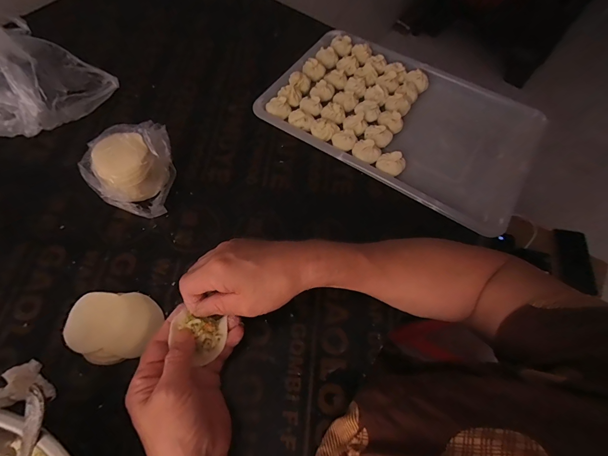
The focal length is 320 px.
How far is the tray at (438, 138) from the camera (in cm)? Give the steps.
Edge pixels: (292, 64), (525, 180)
True size ≈ 37.7 cm
Size in the image = √((525 − 292)² + (180 − 64)²) = 260 px
Distance from the camera = focal length × true size ÷ size in the image = 320 × 37.7 ÷ 260 = 46.4 cm
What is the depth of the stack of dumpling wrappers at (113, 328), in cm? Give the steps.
Edge pixels: (64, 324), (162, 324)
True size ≈ 10.0 cm
Size in the image = 162 − 64 = 98 px
Distance from the camera = focal length × true size ÷ size in the image = 320 × 10.0 ÷ 98 = 32.7 cm
